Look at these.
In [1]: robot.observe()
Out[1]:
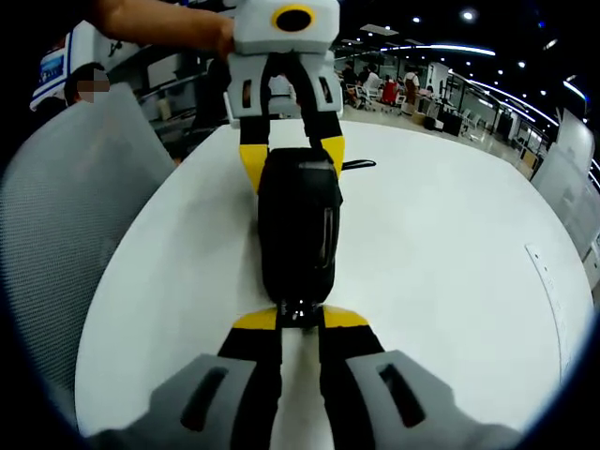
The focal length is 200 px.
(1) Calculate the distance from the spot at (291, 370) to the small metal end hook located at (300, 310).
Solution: 0.040 m
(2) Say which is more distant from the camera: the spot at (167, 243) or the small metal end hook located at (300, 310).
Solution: the spot at (167, 243)
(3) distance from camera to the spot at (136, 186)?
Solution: 0.214 m
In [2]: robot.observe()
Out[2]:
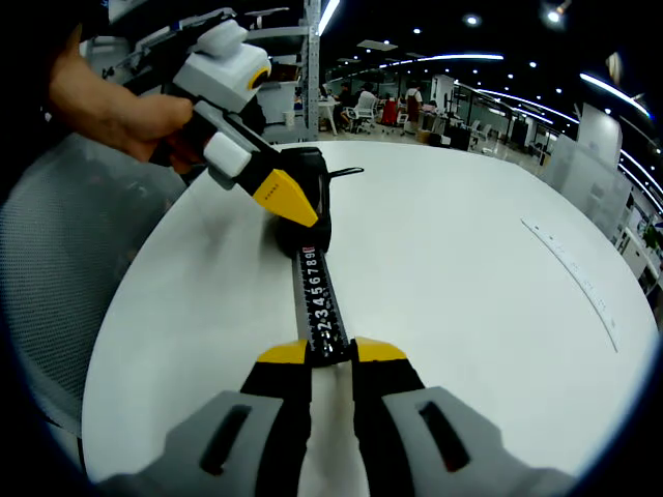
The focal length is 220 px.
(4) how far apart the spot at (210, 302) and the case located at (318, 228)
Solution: 0.109 m
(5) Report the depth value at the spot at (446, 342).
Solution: 0.130 m
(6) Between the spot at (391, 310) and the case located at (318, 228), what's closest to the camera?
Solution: the spot at (391, 310)
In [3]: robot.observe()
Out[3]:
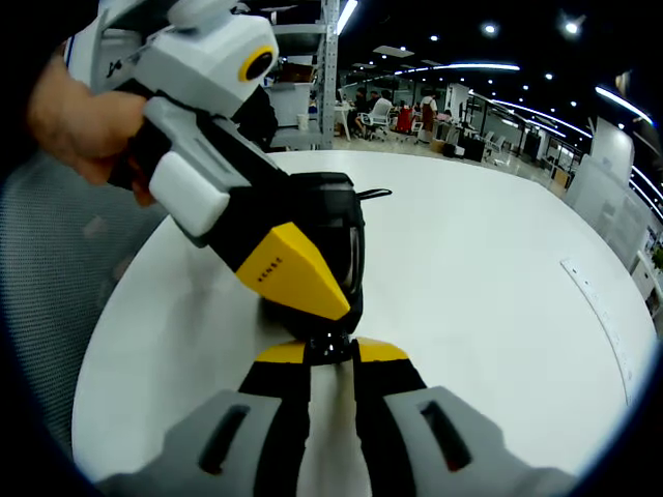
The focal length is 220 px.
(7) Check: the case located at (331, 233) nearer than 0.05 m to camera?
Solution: no
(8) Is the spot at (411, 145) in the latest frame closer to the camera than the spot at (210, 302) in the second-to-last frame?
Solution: no
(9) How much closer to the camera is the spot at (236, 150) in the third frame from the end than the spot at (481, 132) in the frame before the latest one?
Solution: 3.412 m
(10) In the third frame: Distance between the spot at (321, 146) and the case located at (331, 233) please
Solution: 0.897 m
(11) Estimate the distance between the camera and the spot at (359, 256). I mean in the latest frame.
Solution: 0.112 m
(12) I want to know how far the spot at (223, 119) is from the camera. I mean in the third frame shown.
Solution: 0.116 m
